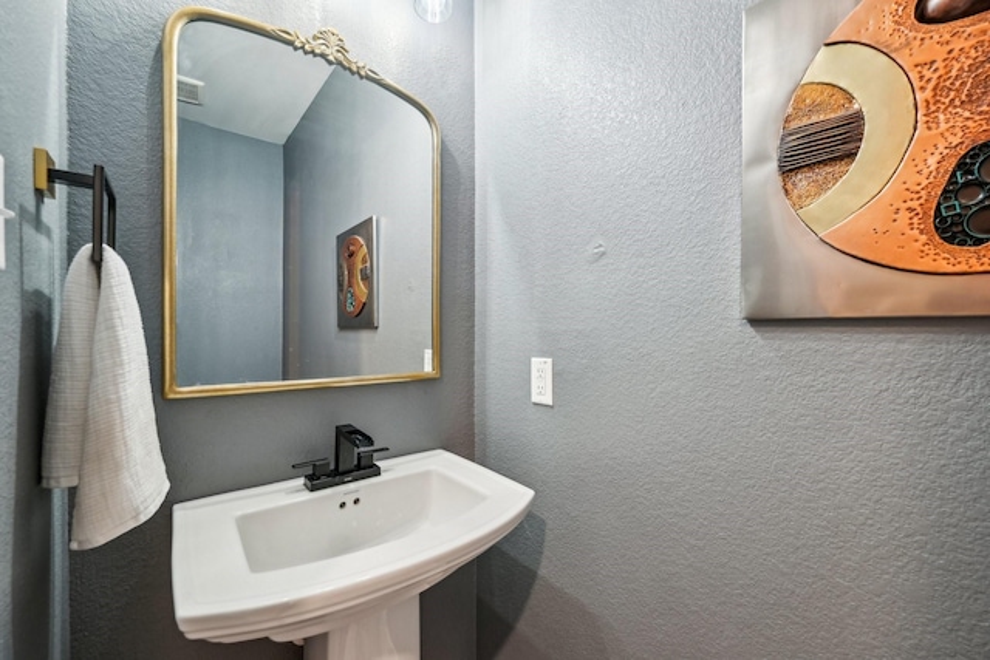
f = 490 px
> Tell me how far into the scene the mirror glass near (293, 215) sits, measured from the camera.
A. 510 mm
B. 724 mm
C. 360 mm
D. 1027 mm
D
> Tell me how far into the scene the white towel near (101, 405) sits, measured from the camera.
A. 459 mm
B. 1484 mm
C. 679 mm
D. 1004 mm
C
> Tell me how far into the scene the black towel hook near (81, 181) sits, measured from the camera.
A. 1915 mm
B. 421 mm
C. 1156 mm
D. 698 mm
D
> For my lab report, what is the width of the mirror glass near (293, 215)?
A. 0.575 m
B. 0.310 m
A
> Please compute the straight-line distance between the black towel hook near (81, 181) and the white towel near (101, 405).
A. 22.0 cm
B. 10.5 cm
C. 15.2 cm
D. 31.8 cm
D
